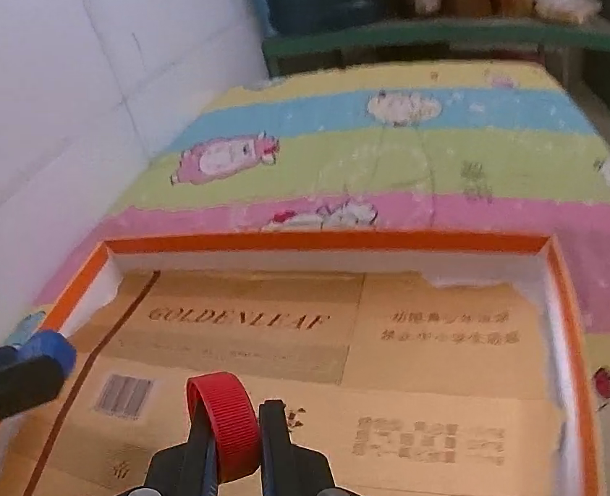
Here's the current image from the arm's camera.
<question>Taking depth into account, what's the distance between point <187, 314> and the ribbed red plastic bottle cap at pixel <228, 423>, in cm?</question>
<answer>18.3</answer>
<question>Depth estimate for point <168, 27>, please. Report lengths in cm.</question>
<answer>56.1</answer>
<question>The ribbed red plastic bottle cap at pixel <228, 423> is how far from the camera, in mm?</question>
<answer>96</answer>
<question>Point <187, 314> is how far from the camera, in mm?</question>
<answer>271</answer>
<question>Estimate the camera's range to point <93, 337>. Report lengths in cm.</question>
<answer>26.4</answer>
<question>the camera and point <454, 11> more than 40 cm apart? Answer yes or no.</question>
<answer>Yes</answer>
